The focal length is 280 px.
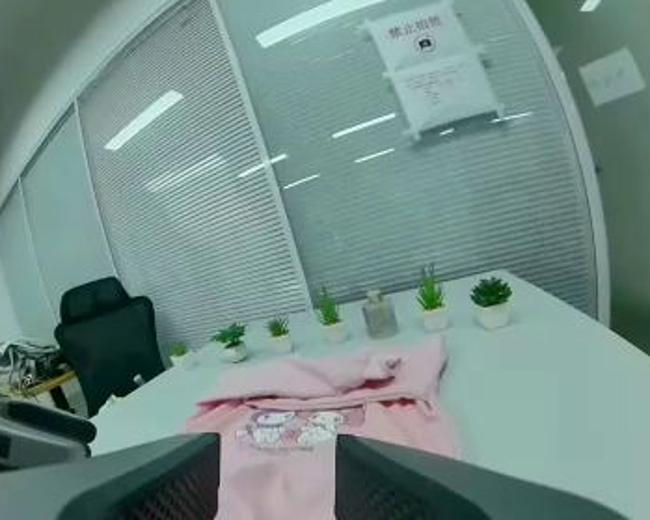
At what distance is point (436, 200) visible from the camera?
0.969m

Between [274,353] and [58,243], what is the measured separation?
2.015m

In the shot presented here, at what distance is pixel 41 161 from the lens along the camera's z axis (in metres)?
1.478

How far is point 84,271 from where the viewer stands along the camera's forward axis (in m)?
1.462

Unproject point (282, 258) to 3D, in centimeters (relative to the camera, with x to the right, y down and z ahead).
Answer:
(-16.9, -0.9, 112.0)

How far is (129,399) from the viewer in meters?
0.530

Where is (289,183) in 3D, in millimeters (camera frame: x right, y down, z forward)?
(-131, -296, 1080)

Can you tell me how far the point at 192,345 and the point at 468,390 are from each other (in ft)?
4.368

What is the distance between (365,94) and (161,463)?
114.3 centimetres

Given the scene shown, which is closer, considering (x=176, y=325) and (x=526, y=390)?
(x=526, y=390)

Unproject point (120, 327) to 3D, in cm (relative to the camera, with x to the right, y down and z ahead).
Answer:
(-99.4, 30.8, 112.6)

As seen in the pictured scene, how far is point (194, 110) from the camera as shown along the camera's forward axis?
44.39 inches

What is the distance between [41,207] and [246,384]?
2.381m

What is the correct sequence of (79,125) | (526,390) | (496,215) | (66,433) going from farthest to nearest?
(79,125) > (496,215) > (526,390) > (66,433)

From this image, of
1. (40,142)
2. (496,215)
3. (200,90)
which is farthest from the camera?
(40,142)

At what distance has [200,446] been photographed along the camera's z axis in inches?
2.87

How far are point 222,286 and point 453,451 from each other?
1144 mm

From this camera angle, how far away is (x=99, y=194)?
1335 mm

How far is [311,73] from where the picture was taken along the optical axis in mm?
1004

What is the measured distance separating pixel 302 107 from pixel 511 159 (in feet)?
2.481

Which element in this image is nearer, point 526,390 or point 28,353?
point 526,390

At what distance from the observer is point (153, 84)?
1.164m
